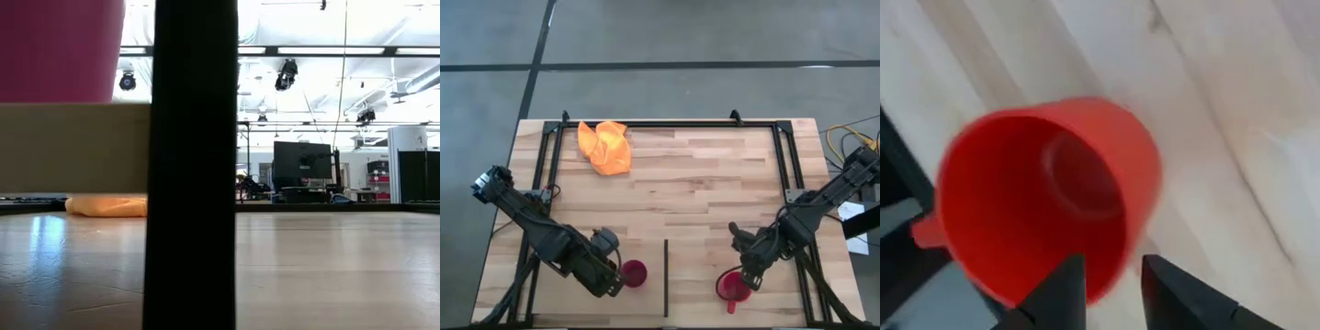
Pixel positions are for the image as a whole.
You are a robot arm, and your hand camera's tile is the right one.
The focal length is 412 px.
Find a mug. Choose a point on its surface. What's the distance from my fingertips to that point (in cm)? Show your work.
Where the fingertips would meet: pixel (1123, 271), depth ≈ 10.9 cm
Mug: pixel (1050, 195), depth ≈ 24.7 cm
Forward = object depth - fingertip depth = 24.7 - 10.9 = 13.8 cm
Right of the fingertips ≈ -3.0 cm
Down from the fingertips ≈ -2.2 cm
Total distance = sqrt(forward^2 + right^2 + down^2) = sqrt(13.8^2 + (-3.0)^2 + (-2.2)^2) = 14.3 cm
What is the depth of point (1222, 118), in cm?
21.3
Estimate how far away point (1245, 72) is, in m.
0.20
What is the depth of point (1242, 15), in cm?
19.5
